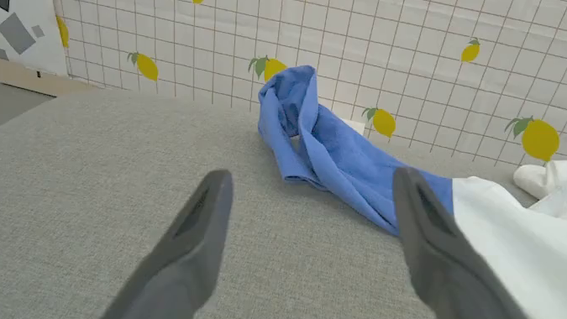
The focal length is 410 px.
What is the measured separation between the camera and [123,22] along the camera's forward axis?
992 mm

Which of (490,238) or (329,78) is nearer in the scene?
(490,238)

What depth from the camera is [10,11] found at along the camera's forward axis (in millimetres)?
1057

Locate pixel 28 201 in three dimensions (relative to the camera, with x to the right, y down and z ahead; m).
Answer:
(-0.182, 0.030, 0.296)

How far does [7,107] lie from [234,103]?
618 mm

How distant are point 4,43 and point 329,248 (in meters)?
1.211

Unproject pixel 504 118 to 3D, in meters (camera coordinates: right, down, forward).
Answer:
(0.479, -0.090, 0.875)

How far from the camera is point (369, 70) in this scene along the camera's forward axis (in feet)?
2.945

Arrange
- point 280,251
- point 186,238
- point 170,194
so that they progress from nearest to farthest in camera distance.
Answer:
point 186,238 → point 280,251 → point 170,194

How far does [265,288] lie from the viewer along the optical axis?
0.820 ft

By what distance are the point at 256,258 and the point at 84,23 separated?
975 mm

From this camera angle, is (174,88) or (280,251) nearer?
(280,251)

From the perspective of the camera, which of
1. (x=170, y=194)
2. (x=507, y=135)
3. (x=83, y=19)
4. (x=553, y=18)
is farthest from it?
(x=83, y=19)

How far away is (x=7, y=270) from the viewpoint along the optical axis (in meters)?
0.242

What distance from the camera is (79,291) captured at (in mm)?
235

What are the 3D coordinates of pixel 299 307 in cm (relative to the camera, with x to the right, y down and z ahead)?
(0.9, 8.6, 24.0)

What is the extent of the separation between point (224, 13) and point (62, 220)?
2.408ft

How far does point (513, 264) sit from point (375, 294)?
10.8 centimetres

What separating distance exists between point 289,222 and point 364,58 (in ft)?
2.186

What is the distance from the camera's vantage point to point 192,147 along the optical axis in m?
0.378

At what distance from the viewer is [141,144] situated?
378mm

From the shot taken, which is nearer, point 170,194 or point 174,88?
point 170,194

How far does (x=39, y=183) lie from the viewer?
315mm
